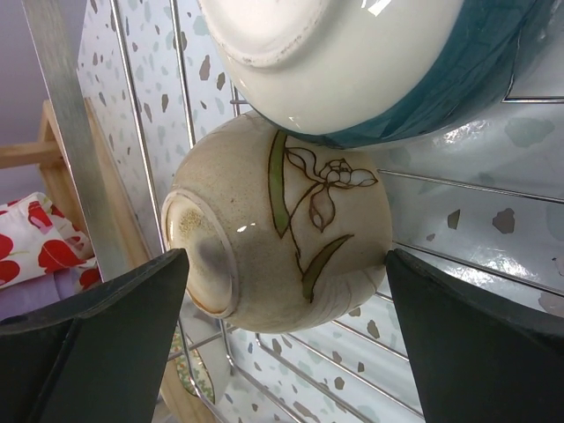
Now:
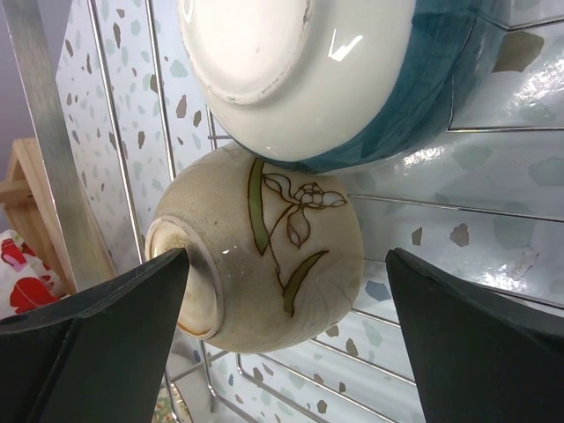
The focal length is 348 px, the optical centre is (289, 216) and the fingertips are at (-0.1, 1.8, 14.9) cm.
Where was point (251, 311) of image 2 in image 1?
[267, 295]
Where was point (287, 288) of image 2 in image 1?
[307, 274]
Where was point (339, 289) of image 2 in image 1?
[364, 273]
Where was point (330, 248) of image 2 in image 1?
[356, 232]
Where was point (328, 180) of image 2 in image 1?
[357, 156]
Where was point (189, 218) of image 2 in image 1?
[205, 194]
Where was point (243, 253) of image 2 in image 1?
[261, 234]
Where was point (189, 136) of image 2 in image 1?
[212, 99]
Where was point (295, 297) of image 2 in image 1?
[315, 283]
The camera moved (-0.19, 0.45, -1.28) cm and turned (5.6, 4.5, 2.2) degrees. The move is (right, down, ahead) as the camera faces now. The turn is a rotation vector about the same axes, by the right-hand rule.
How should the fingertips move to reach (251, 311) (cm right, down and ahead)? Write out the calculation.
In image 1: (267, 295)
Lens distortion: small
Without the rotation = (267, 295) rotated by (-5.6, -4.5, -2.2) degrees = (242, 334)
Shift in y = 334 - 311 = 23 px
Pixels from centre = 334 - 216 = 118 px
Depth = (focal length * move down - pixels from centre * move ahead) / shift = (348 * 0.45 - 118 * (-1.28)) / 23 = (156.6 - (-151.04)) / 23 = 307.64 / 23 = 13.4 cm
Right of the camera = (x - centre x) * depth / focal length = (251 - 289) * 13.4 / 348 = -1.5 cm
Down from the camera = (y - centre y) * depth / focal length = (311 - 216) * 13.4 / 348 = 3.7 cm
Offset = (right, down, depth) - fingertips = (-1.5, 3.7, 13.4) - (-0.1, 1.8, 14.9) = (-1.4, 1.9, -1.5) cm
Is that point where the fingertips would close? yes
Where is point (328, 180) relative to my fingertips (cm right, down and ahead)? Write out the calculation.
In image 1: (357, 156)
Lens distortion: small
Without the rotation = (357, 156) rotated by (-5.6, -4.5, -2.2) degrees = (327, 189)
Shift in y = 189 - 180 = 9 px, too small to triangulate
Depth ~ 16.1 cm
Right of the camera = (x - centre x) * depth / focal length = (328 - 289) * 16.1 / 348 = 1.8 cm
Down from the camera = (y - centre y) * depth / focal length = (180 - 216) * 16.1 / 348 = -1.7 cm
Offset = (right, down, depth) - fingertips = (1.8, -1.7, 16.1) - (-0.1, 1.8, 14.9) = (1.9, -3.5, 1.2) cm
Is that point where the fingertips would close? no
